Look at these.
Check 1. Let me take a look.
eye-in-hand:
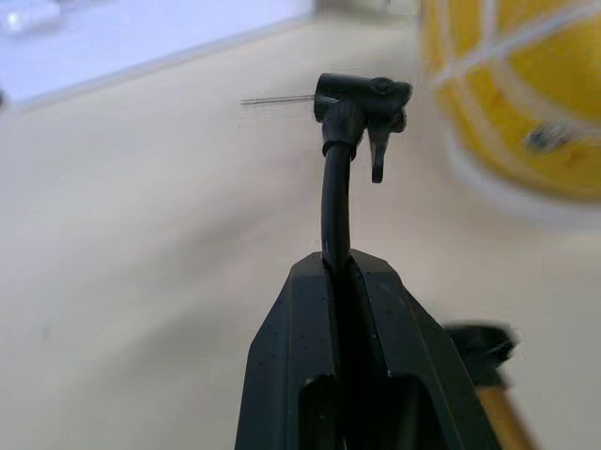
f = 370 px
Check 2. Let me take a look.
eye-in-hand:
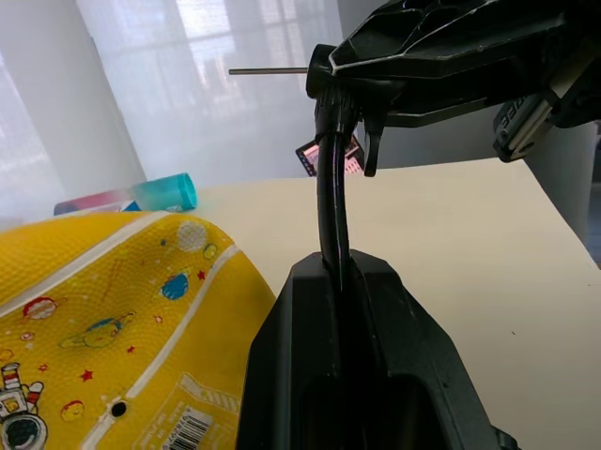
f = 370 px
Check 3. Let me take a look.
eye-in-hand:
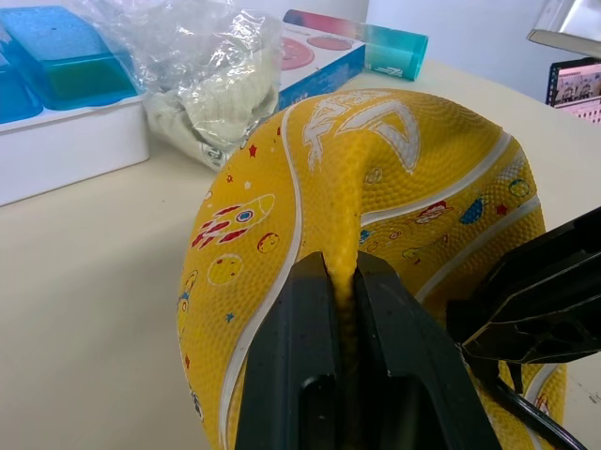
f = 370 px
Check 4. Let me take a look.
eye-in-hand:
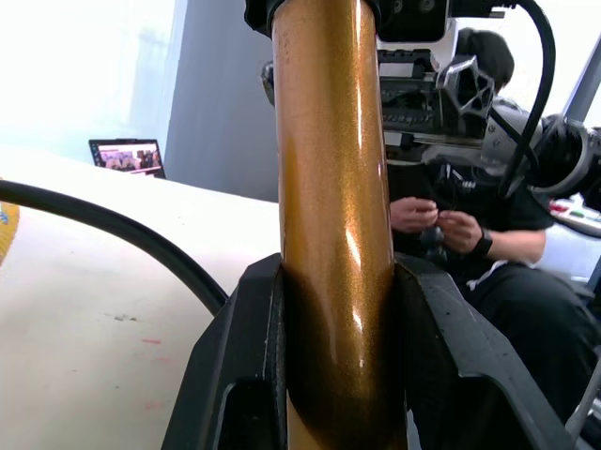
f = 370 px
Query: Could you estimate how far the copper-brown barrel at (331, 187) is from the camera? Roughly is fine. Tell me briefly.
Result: I'd estimate 0.08 metres.
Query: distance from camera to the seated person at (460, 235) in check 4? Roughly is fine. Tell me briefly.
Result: Its depth is about 0.92 metres.
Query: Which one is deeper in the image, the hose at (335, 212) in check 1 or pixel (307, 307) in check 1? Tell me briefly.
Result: I'd go with the hose at (335, 212) in check 1.
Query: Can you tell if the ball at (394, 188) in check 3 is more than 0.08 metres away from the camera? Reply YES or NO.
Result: YES
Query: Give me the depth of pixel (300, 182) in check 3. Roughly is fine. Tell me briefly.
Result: The camera is 0.12 metres from pixel (300, 182) in check 3.
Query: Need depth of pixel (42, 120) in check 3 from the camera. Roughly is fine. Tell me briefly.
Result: I'd say 0.27 metres.
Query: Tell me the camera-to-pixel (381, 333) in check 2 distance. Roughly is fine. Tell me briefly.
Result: Roughly 0.06 metres.
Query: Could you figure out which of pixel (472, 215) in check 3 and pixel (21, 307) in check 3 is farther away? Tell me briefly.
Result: I'd go with pixel (21, 307) in check 3.
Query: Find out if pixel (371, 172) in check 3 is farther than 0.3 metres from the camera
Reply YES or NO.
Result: NO
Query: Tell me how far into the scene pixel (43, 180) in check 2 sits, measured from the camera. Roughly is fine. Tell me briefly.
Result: About 0.76 metres from the camera.
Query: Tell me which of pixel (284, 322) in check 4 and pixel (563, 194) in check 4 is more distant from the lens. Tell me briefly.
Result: Farther: pixel (563, 194) in check 4
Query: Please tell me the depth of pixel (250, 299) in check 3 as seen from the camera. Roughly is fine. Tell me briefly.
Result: The camera is 0.11 metres from pixel (250, 299) in check 3.
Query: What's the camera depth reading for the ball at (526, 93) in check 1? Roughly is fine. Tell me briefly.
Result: Close to 0.12 metres.
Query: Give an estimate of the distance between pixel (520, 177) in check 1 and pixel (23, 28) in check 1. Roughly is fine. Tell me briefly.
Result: About 0.34 metres.
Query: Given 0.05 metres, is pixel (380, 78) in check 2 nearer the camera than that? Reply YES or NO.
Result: NO
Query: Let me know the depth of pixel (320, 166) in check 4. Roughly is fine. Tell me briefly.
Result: The depth is 0.08 metres.
